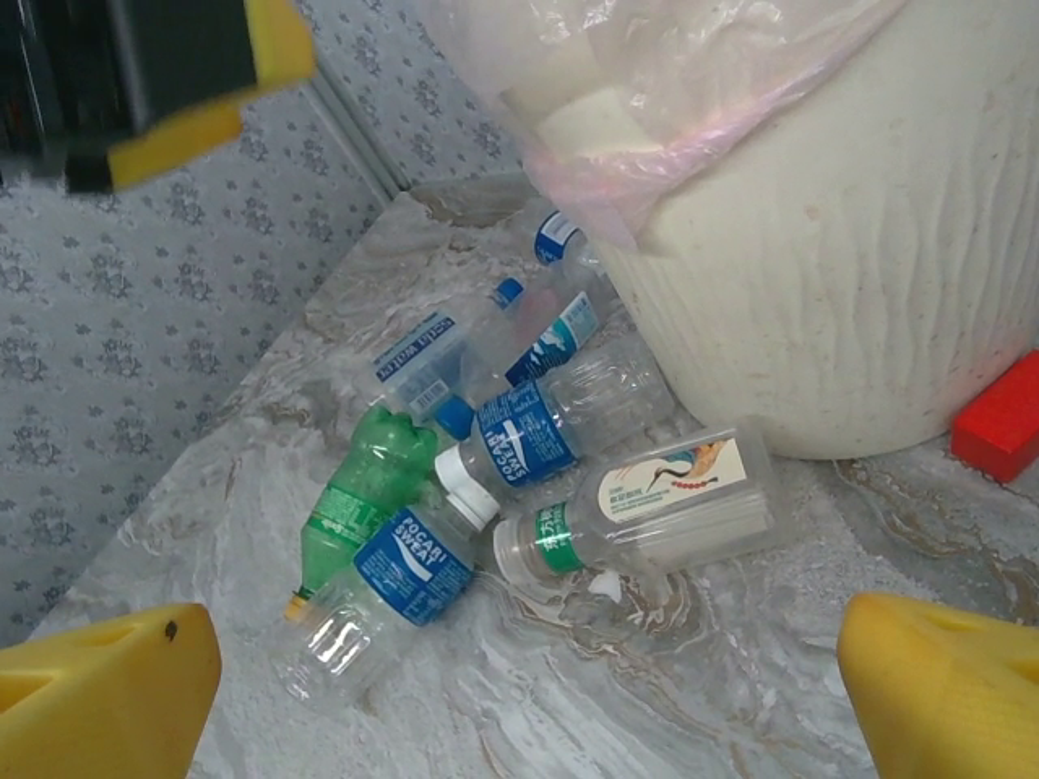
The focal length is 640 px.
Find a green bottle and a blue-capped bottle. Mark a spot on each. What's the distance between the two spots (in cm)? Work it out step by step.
Green bottle: at (383, 471), depth ≈ 44.4 cm
Blue-capped bottle: at (560, 417), depth ≈ 40.0 cm
Difference across the image ≈ 12.7 cm
Depth difference = 44.4 - 40.0 = 4.4 cm
Distance = sqrt(difference across the image^2 + depth difference^2) = sqrt(12.7^2 + 4.4^2) = 13.4 cm
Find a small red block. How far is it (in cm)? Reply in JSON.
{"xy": [997, 429], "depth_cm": 30.3}
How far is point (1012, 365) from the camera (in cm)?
32.1
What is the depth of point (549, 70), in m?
0.207
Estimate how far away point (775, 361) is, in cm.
29.9
